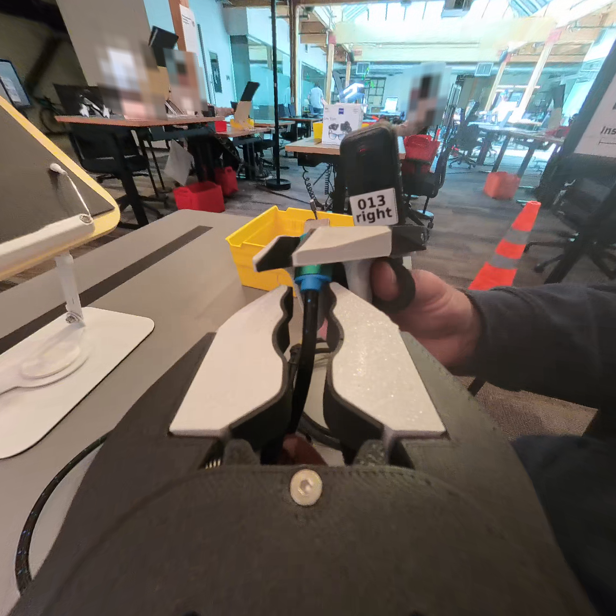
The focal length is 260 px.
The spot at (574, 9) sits 4405 mm from the camera.
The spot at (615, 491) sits 200 mm from the camera.
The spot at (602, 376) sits 241 mm from the camera.
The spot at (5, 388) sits 321 mm from the camera.
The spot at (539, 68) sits 4822 mm from the camera.
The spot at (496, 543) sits 42 mm from the camera.
